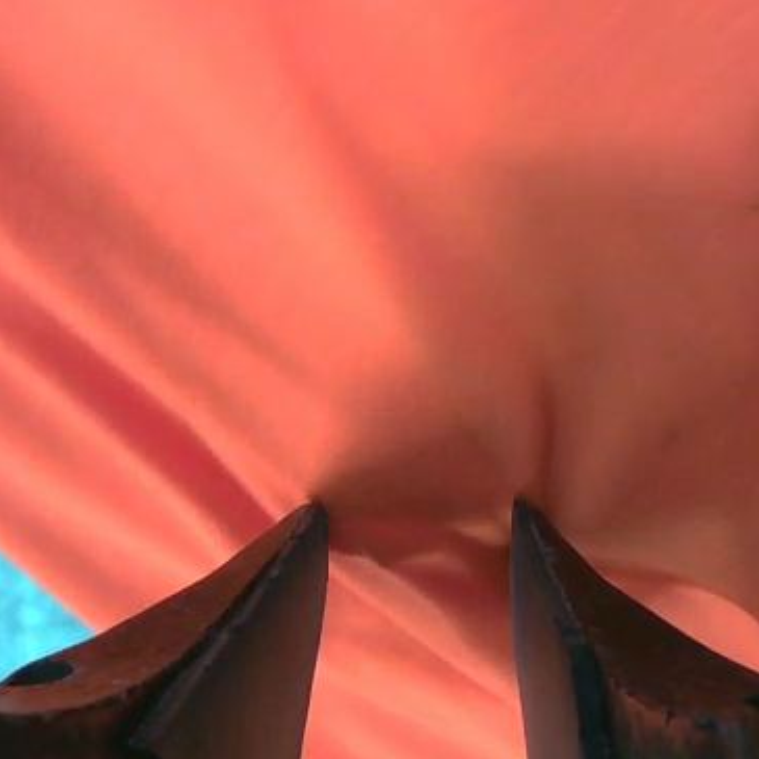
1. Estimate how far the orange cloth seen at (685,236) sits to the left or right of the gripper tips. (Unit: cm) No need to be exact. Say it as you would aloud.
four centimetres to the right
